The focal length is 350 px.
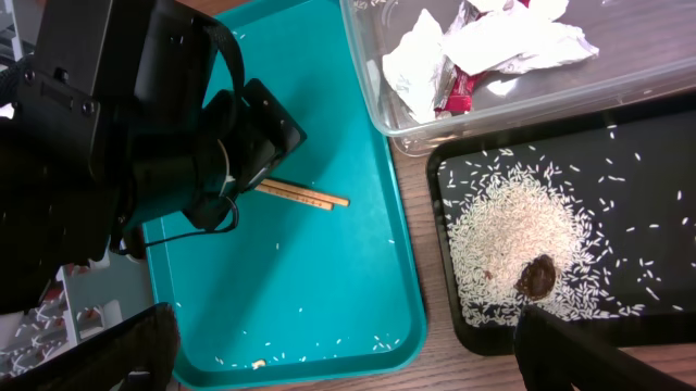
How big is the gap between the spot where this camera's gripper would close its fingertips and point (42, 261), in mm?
132

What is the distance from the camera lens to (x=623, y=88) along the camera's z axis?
0.240 m

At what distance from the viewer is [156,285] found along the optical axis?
0.415m

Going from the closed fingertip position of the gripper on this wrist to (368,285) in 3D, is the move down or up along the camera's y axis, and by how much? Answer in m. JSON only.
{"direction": "down", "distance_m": 0.059}

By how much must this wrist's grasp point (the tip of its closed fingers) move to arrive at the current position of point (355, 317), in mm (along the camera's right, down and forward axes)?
(11, 93, 270)

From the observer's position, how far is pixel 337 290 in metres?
0.370

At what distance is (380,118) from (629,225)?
0.785ft

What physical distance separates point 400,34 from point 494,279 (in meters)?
0.259

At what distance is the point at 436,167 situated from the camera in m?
0.347

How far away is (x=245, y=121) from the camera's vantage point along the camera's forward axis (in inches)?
10.65

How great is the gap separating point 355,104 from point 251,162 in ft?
0.476

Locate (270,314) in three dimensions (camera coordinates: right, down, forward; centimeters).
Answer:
(-8.2, 13.3, 38.9)

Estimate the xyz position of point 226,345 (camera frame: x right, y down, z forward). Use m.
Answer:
(-0.135, 0.174, 0.402)

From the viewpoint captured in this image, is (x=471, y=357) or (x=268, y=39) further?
(x=268, y=39)

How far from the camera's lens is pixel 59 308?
43.2cm

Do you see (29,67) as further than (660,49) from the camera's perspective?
No

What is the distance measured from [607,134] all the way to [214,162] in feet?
1.081

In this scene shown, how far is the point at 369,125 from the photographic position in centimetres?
36.6

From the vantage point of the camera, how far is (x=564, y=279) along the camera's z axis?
314 millimetres

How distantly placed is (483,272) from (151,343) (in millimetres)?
308

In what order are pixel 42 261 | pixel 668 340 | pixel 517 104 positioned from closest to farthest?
pixel 42 261 → pixel 517 104 → pixel 668 340

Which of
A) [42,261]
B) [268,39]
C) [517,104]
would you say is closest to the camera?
[42,261]

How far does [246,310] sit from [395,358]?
17.1 centimetres

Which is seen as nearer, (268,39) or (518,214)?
(518,214)

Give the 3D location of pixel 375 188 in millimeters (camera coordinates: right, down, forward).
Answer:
(32, -6, 363)

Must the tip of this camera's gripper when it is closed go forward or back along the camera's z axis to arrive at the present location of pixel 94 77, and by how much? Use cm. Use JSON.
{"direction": "forward", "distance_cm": 5.1}

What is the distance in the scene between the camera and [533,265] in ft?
1.025
